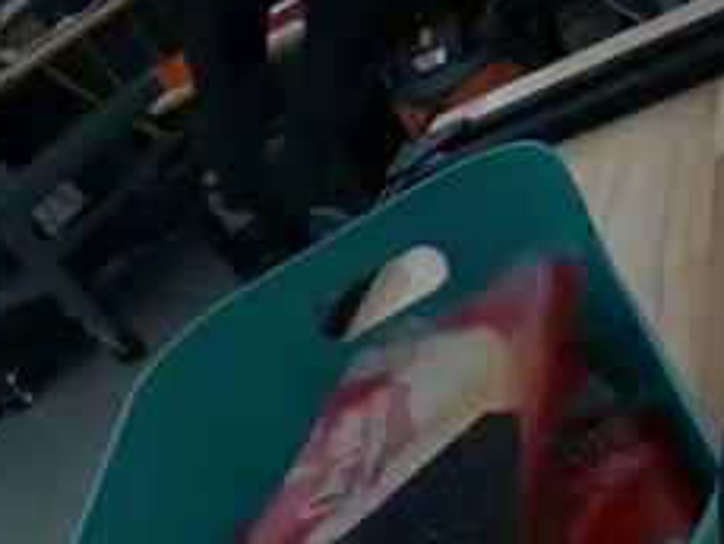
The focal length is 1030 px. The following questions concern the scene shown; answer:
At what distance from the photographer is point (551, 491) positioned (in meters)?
0.33

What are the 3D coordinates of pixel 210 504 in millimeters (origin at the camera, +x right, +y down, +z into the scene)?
(-54, 86, 390)

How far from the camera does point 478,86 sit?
2.84 meters

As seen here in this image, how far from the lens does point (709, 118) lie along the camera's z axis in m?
0.62

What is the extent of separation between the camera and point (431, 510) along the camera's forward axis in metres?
0.08

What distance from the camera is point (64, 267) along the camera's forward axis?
376.4 centimetres

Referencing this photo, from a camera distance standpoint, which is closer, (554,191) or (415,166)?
(554,191)

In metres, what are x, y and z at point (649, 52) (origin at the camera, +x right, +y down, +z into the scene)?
(0.209, -0.160, 0.724)

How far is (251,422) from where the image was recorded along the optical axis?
43.0 cm

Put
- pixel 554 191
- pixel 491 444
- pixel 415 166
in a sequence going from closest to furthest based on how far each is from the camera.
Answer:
pixel 491 444
pixel 554 191
pixel 415 166

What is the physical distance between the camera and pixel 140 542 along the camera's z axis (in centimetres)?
34.4

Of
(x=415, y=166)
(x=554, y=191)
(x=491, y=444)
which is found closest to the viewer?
(x=491, y=444)

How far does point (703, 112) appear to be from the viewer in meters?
0.63

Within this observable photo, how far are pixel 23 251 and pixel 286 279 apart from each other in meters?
3.47

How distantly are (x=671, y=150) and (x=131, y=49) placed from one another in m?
3.62

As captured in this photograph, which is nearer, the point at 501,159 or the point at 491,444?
the point at 491,444

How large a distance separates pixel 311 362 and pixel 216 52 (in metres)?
0.18

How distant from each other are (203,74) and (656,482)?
0.18m

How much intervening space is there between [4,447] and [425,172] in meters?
3.25

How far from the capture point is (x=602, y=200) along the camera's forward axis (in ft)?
1.99

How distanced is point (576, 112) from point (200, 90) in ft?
1.52

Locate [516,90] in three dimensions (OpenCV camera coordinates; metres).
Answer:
(0.129, -0.150, 0.839)
